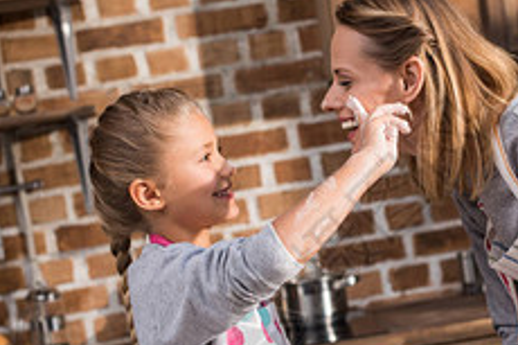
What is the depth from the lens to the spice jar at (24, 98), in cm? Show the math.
Edge pixels: (25, 82), (25, 114)
Physical size parallel to the image plane ~ 8.3 cm
Size in the image = 114 - 82 = 32 px
Focal length ~ 1210 px
Depth = focal length * physical size / size in the image = 1210 * 8.3 / 32 = 313.8 cm
